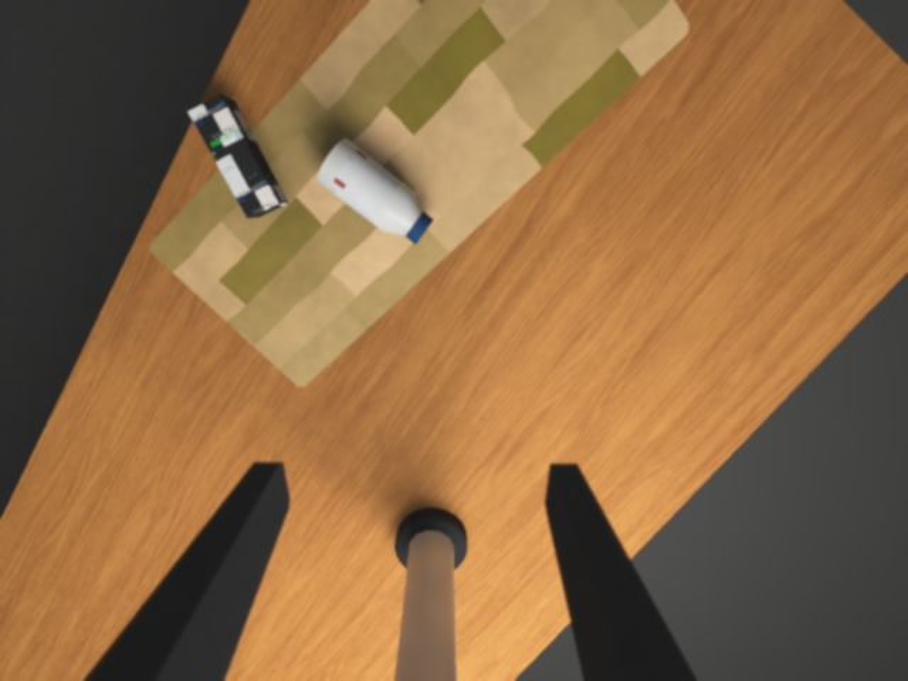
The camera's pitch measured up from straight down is 17 deg.
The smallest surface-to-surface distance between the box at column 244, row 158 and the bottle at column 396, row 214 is 4.2 cm.
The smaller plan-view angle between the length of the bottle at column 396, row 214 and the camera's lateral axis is 37 deg.
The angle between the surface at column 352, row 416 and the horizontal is 0 deg.
